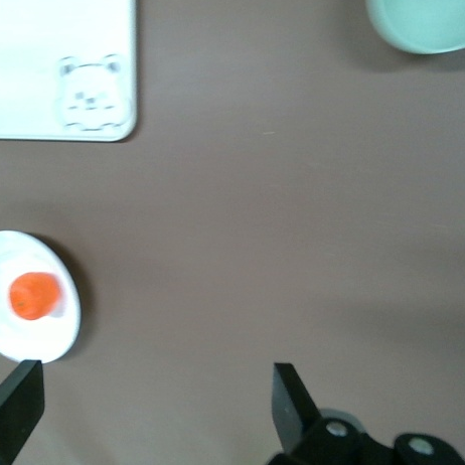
Can you see whether the green bowl at (427,20) or the orange at (35,292) is farther from the camera?

The orange

Does the orange at (35,292) stretch wider than 3 cm? Answer yes or no.

Yes

Depth reading at the plate at (4,255)? Answer in cm.

62.9 cm

